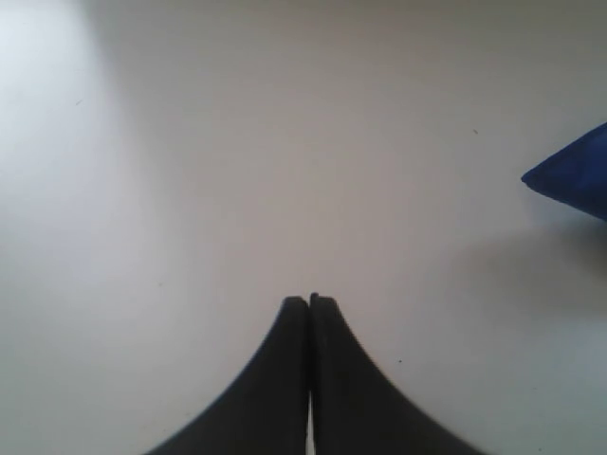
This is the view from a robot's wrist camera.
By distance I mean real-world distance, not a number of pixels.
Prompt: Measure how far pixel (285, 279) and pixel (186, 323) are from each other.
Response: 6.2 centimetres

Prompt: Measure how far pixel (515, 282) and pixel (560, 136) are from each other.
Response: 16.7 centimetres

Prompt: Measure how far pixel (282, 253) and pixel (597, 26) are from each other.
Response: 47.7 centimetres

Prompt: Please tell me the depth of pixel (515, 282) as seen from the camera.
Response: 28.1 centimetres

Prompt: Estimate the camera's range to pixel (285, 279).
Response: 28.5 centimetres

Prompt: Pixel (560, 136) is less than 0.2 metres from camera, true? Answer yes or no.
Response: no

